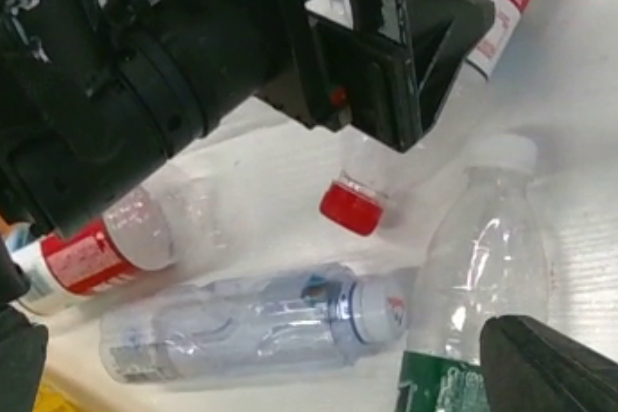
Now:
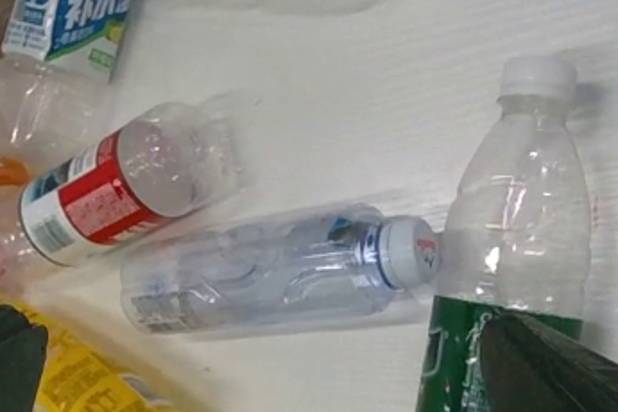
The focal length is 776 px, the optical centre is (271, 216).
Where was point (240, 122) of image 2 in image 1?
[219, 182]
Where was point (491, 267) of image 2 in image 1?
[457, 325]
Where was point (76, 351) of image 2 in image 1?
[51, 400]
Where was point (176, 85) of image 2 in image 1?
hidden
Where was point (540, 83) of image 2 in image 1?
[503, 157]
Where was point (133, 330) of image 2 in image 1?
[109, 380]
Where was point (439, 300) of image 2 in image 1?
[408, 355]
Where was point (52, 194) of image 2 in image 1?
[35, 245]
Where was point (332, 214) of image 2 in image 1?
[307, 271]
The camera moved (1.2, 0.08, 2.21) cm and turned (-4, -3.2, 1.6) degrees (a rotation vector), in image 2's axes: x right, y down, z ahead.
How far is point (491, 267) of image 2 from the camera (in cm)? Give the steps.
Same point in image 1: (457, 325)
Lens distortion: small
Without the rotation = (457, 325) rotated by (4, 3.2, -1.6) degrees = (504, 266)
Shift in x = 504 − 491 = 13 px
Pixels from centre = 504 − 271 = 233 px
Depth = (focal length × move right − pixels from centre × move ahead) ÷ shift = (776 × 1.2 − 233 × 2.21) ÷ 13 = (931.2 − 514.93) ÷ 13 = 416.27 ÷ 13 = 32.0 cm
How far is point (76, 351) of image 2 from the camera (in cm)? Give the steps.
Same point in image 1: (51, 400)
Lens distortion: small
Without the rotation = (51, 400) rotated by (4, 3.2, -1.6) degrees = (104, 347)
Shift in x = 104 − 76 = 28 px
Pixels from centre = 104 − 271 = -167 px
Depth = (focal length × move right − pixels from centre × move ahead) ÷ shift = (776 × 1.2 − (-167) × 2.21) ÷ 28 = (931.2 − (-369.07)) ÷ 28 = 1300.27 ÷ 28 = 46.4 cm
